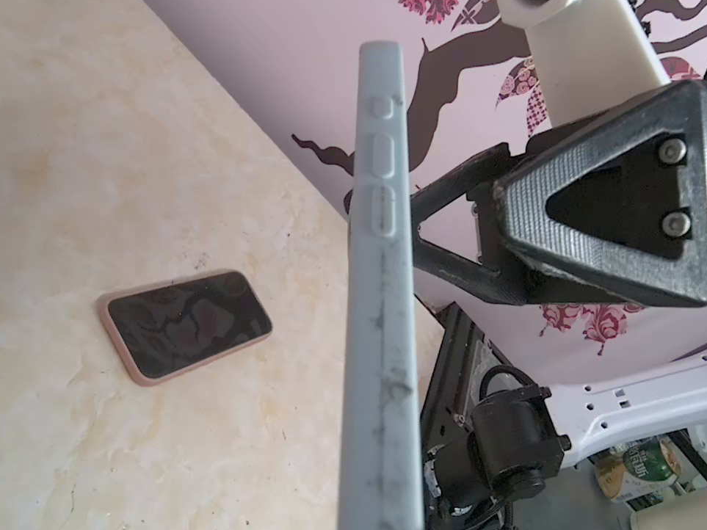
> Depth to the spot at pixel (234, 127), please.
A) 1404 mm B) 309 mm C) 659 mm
C
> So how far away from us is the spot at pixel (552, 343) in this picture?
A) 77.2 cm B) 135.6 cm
A
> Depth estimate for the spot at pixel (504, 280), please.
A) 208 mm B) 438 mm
A
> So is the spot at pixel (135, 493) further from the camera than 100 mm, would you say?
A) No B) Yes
B
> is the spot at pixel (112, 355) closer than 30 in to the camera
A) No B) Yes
B
